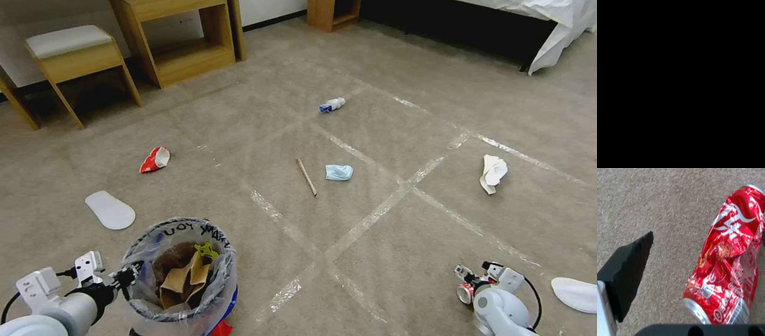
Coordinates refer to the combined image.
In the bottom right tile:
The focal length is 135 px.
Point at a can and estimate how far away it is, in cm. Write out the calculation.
Position in the image: (730, 256)
Opposite edges: (702, 248), (757, 262)
Size in pixels = sqrt((757 - 702)^2 + (262 - 248)^2) = 57 px
Actual size: about 6.6 cm
Depth = focal length * actual size / size in pixels = 135 * 6.6 / 57 = 15.6 cm
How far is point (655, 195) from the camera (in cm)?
22.5
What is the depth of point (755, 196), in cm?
16.2
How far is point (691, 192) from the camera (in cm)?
22.1
